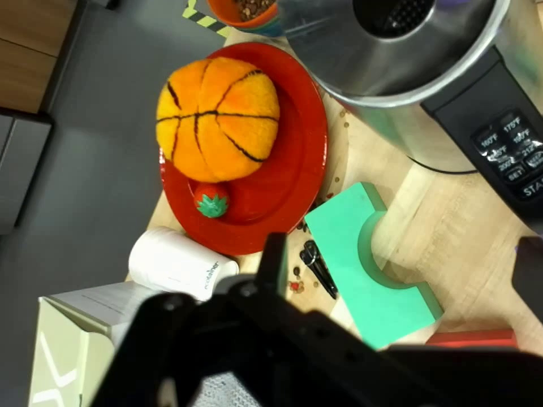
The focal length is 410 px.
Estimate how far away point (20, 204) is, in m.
2.368
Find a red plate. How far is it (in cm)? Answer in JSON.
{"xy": [274, 194], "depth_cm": 49.9}
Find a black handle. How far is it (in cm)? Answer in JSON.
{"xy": [487, 115], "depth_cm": 19.8}
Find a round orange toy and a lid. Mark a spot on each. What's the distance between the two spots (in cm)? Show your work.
Round orange toy: at (219, 109), depth ≈ 42.5 cm
Lid: at (374, 47), depth ≈ 19.6 cm
Difference across the image ≈ 13.4 cm
Depth difference = 42.5 − 19.6 = 22.9 cm
Straight-line distance = √(difference across the image² + depth difference²) = √(13.4² + 22.9²) = 26.5 cm
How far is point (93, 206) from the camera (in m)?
2.161
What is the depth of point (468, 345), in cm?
36.7
